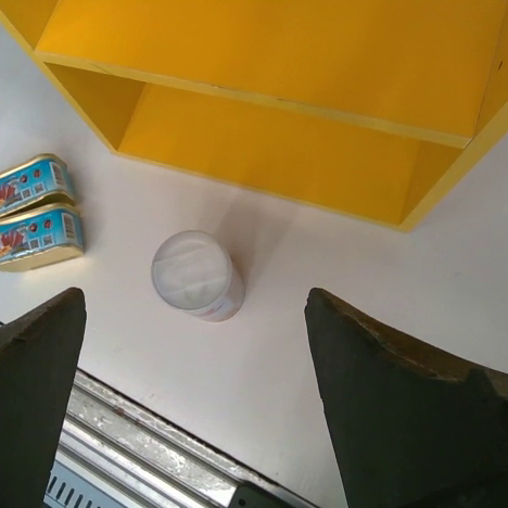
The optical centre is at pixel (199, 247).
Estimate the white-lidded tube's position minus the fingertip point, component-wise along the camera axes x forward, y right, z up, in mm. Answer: 185, 0, -9
